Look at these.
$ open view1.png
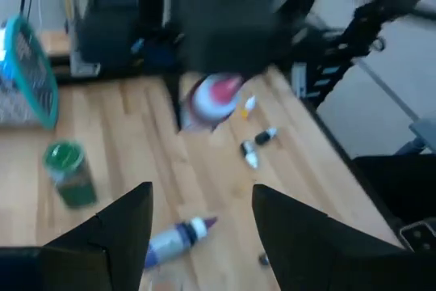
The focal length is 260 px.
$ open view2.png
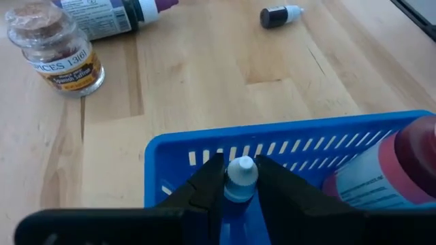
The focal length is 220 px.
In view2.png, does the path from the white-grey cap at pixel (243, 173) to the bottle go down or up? up
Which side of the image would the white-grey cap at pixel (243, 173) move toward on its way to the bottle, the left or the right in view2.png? left
